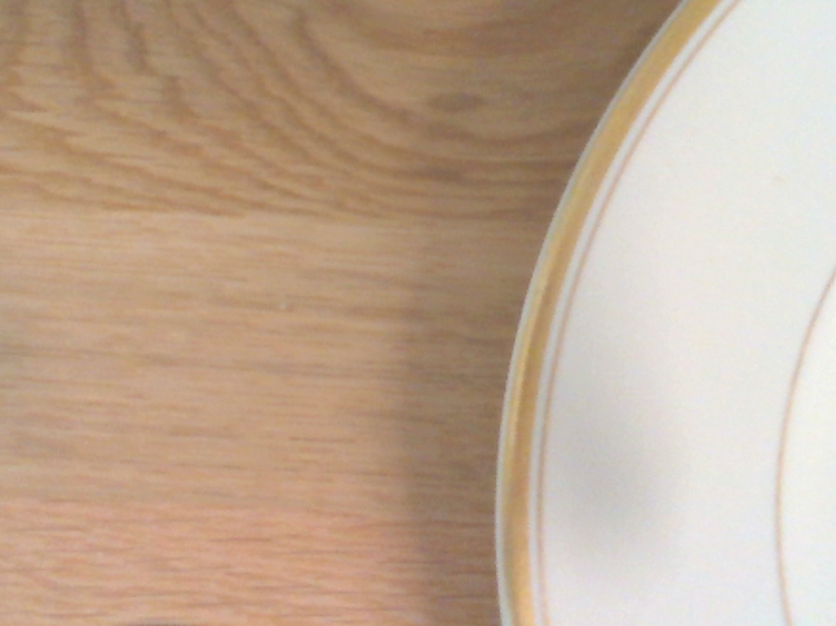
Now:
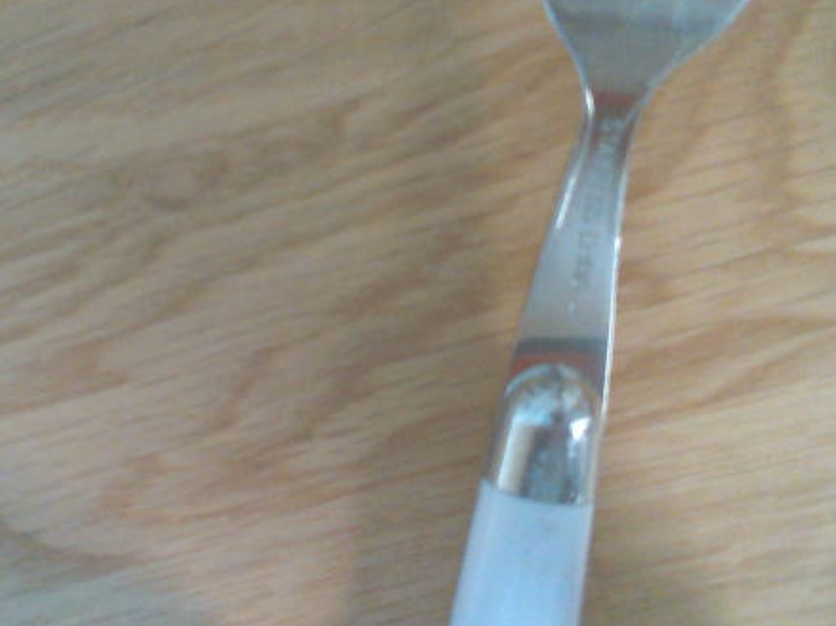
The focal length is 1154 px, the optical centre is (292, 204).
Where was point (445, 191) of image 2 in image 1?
out of view
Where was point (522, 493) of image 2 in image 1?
out of view
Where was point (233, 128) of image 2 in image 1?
out of view
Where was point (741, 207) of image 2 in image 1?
out of view
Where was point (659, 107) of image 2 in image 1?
out of view
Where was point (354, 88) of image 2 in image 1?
out of view
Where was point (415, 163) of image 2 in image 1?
out of view
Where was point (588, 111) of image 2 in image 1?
out of view
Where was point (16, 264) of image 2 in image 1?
out of view
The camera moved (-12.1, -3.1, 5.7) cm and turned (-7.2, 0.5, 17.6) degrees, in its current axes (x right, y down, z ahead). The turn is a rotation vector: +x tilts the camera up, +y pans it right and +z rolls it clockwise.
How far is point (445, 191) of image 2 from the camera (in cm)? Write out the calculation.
Match in image 1: out of view, so can't triangulate
Estimated depth ≈ 14.5 cm
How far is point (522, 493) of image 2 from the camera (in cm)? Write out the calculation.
Match in image 1: out of view, so can't triangulate
Estimated depth ≈ 13.1 cm
